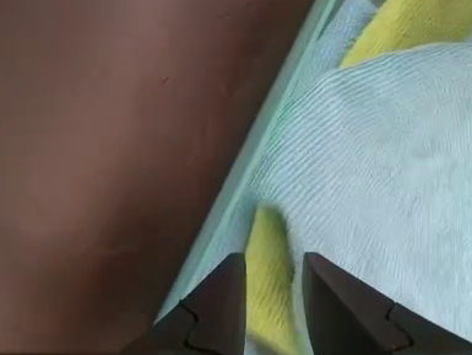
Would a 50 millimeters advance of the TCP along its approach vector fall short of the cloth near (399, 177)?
Yes
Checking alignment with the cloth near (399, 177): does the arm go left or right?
Right
